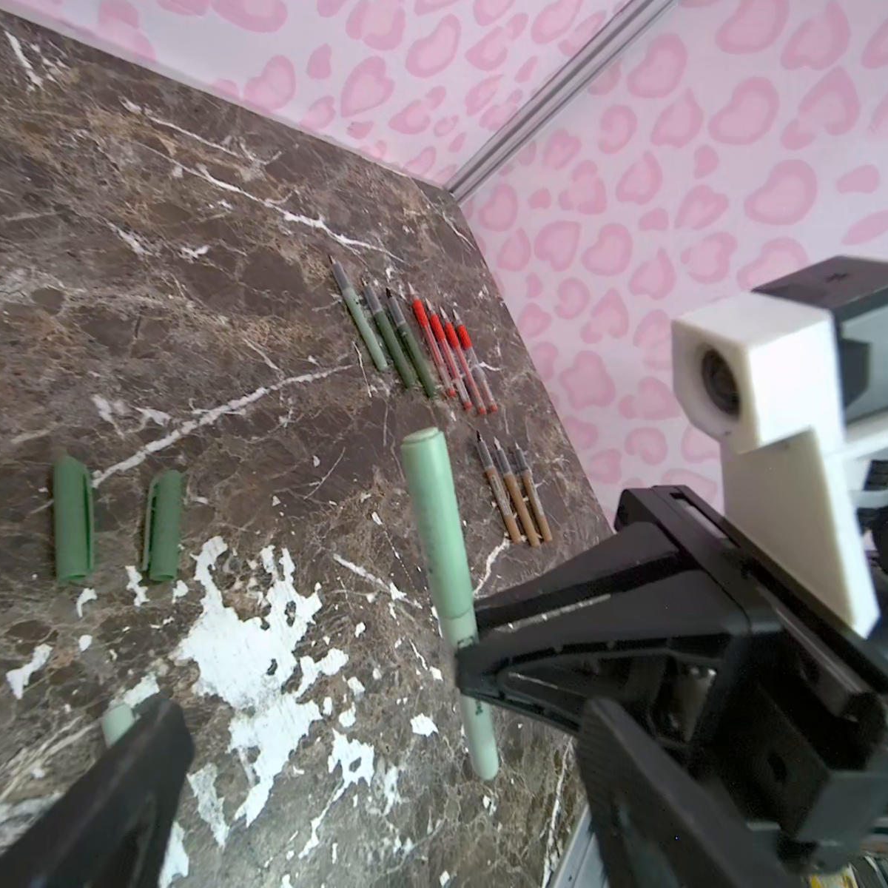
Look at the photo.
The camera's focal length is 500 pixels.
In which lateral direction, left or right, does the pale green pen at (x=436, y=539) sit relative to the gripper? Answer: Confirmed: right.
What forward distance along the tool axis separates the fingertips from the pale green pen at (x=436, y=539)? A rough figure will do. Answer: Still 6 cm.
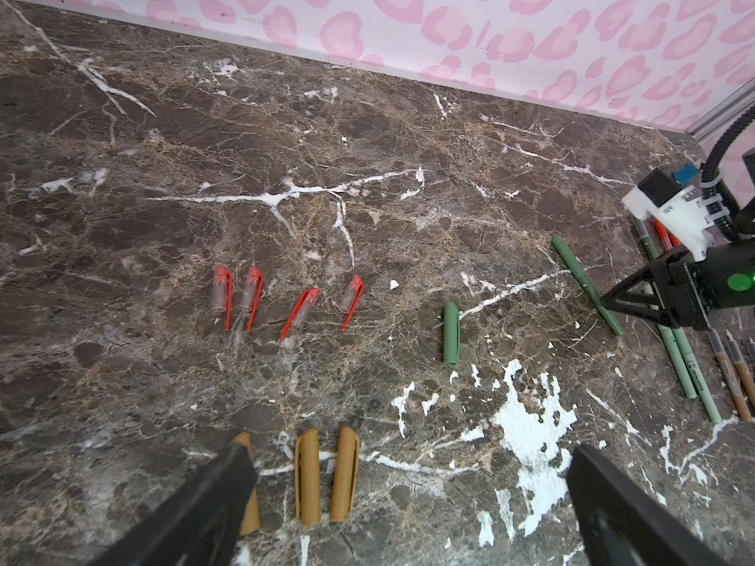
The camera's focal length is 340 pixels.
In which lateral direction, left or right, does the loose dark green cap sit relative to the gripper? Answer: Confirmed: right.
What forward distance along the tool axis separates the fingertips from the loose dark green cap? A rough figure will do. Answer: Still 20 cm.
